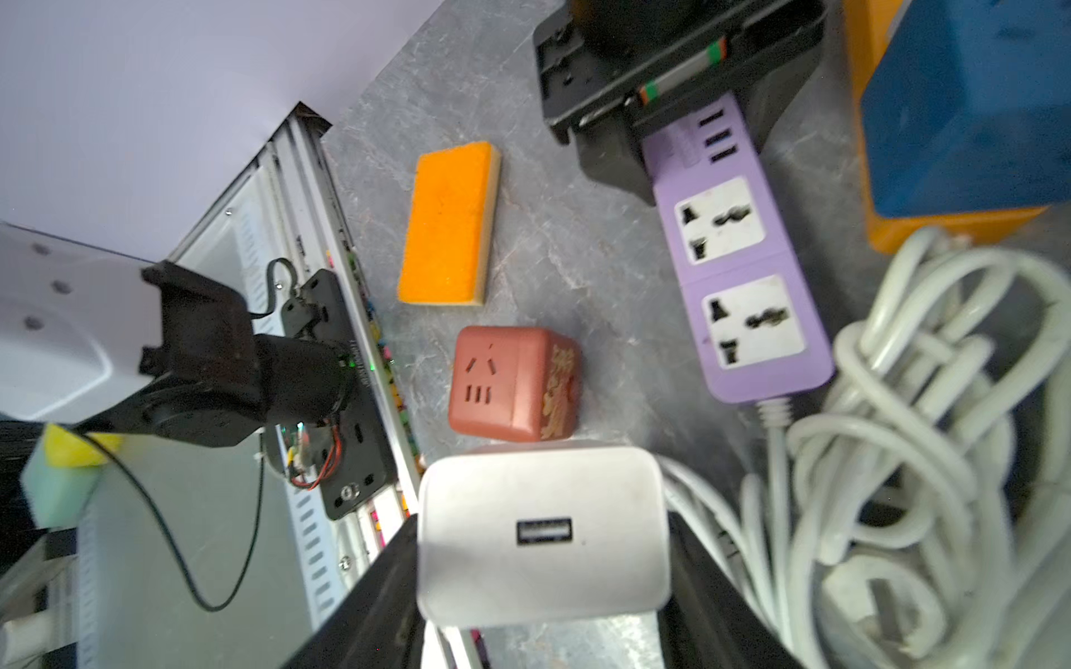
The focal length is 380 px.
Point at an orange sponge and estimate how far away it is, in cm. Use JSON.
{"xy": [455, 191], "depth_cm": 27.9}
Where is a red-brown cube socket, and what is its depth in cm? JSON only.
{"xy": [515, 391], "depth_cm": 19.1}
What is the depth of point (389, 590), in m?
0.074
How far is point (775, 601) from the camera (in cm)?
15.9
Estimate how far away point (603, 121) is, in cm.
15.3
